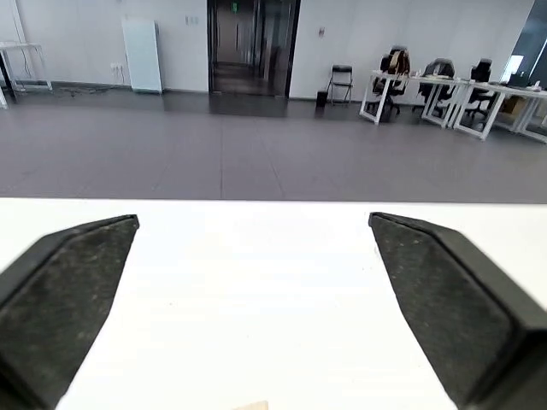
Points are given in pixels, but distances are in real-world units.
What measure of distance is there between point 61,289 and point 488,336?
9.4 cm

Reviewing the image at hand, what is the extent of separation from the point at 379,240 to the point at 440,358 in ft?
0.127

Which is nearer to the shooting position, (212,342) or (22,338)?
(22,338)

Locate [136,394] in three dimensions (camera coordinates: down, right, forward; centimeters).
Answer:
(13.3, -10.1, 19.2)

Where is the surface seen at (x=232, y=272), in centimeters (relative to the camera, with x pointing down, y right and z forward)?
(6.8, -4.9, 31.0)

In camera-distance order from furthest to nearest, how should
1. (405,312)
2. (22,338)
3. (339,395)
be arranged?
(339,395), (405,312), (22,338)

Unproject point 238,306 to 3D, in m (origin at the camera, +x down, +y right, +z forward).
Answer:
(0.094, -0.035, 0.269)

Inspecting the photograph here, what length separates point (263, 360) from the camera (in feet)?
0.729

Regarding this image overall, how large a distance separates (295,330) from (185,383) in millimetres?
103

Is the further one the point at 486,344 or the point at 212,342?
the point at 212,342

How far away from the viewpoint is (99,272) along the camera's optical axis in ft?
0.250

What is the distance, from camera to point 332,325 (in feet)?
0.842

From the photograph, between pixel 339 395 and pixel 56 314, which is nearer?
pixel 56 314

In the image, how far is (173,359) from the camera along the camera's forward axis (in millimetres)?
217

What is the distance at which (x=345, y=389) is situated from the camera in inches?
8.18

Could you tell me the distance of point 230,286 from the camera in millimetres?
290

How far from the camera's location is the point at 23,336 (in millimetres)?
51

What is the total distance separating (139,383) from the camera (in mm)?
199

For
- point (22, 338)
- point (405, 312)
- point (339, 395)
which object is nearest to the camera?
point (22, 338)

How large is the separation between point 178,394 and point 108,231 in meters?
0.174

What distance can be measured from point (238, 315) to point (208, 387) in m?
0.068

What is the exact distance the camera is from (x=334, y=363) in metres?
0.225

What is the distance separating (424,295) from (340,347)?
197mm
